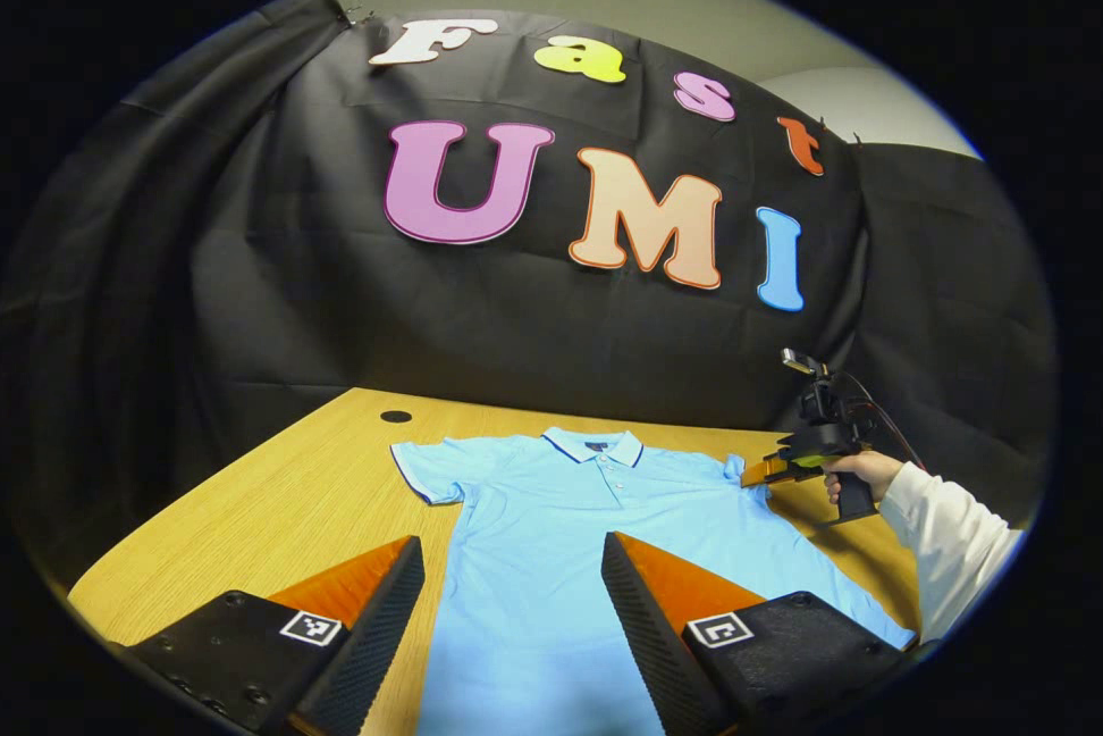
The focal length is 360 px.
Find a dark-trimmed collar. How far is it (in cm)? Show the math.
Position in the image: (623, 445)
Edges: (551, 442), (641, 449)
Size in pixels = √((641 − 551)² + (449 − 442)²) = 90 px
Physical size ≈ 14.7 cm
Distance from the camera = focal length × physical size / size in pixels = 360 × 14.7 / 90 = 58.8 cm
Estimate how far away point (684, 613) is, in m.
0.077
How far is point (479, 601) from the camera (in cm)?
22.9
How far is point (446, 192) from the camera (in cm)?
58.8
